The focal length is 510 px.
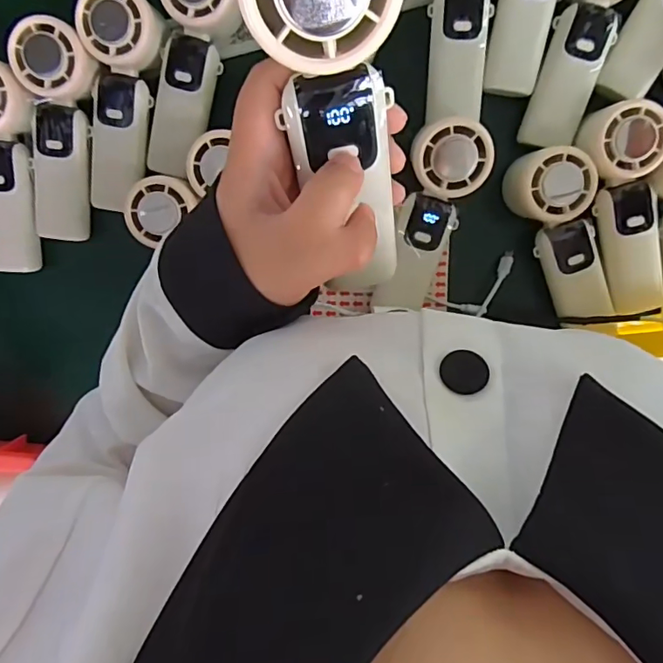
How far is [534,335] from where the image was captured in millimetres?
213

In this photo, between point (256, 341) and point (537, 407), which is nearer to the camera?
point (537, 407)

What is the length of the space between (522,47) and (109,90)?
328mm

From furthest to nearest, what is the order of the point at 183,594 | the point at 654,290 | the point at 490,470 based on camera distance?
the point at 654,290, the point at 490,470, the point at 183,594

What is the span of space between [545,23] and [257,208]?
12.85 inches

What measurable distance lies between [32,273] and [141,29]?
22.4 cm

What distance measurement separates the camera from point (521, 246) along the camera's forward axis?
1.458 ft

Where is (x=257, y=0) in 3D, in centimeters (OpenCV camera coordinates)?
(-2.4, -10.8, 16.5)

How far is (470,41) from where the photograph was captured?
0.394 metres

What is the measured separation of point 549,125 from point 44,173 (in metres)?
0.408

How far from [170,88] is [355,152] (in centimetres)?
26.0

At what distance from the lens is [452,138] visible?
364 millimetres

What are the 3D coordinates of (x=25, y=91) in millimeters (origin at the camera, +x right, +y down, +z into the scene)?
(-238, -188, 391)

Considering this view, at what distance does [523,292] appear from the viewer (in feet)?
1.466

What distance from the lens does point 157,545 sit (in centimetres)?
16.4

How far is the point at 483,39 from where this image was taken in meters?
0.399

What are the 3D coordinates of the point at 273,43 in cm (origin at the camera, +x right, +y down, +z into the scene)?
(-2.0, -9.9, 17.3)

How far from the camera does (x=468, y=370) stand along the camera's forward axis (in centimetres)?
20.6

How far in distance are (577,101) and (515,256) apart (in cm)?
12.8

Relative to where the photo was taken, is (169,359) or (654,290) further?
(654,290)

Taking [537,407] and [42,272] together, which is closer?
[537,407]

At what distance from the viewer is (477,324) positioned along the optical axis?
0.222 metres

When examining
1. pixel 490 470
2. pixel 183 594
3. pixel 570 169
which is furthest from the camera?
pixel 570 169
